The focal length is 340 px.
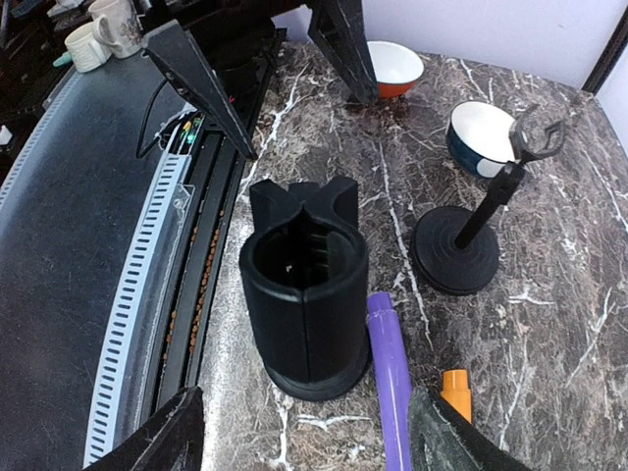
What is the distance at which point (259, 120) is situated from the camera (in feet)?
1.569

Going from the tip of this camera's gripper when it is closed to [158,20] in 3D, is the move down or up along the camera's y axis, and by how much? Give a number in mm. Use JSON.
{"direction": "up", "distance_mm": 160}

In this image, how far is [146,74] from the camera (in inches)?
21.95

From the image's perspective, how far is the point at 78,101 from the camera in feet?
1.781

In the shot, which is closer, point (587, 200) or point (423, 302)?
point (423, 302)

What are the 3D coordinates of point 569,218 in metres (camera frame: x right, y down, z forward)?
(0.386, -0.026, 0.386)

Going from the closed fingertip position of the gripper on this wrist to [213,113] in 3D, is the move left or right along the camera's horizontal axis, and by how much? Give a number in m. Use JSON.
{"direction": "left", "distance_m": 0.044}

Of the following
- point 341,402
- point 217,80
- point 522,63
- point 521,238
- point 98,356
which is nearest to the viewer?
point 217,80

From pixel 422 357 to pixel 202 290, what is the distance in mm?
252

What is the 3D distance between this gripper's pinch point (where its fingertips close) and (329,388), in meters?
0.228

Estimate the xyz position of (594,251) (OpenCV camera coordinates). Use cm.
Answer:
(41.6, 2.2, 36.0)

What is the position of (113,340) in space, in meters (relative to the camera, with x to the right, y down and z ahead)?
(-0.223, 0.122, 0.336)

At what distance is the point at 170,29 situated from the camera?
0.124 meters

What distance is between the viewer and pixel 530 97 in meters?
0.502

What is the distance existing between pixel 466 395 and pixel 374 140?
34.3 cm

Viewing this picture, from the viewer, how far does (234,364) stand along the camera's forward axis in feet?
1.073

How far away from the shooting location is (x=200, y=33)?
153mm

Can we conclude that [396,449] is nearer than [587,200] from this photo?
Yes

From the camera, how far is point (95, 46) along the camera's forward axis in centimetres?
53.8

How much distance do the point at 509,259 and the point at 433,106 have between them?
269 mm

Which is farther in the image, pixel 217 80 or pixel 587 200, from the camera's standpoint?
pixel 587 200

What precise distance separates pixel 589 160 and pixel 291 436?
24.61 inches

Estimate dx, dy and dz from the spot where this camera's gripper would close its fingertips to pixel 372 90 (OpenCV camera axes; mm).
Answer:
(34, -127, 66)

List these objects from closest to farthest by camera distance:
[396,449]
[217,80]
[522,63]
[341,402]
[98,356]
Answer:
[217,80] < [396,449] < [341,402] < [98,356] < [522,63]

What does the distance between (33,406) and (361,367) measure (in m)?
0.412

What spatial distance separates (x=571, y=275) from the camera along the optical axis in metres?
0.348

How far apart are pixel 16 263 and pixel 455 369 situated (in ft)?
2.021
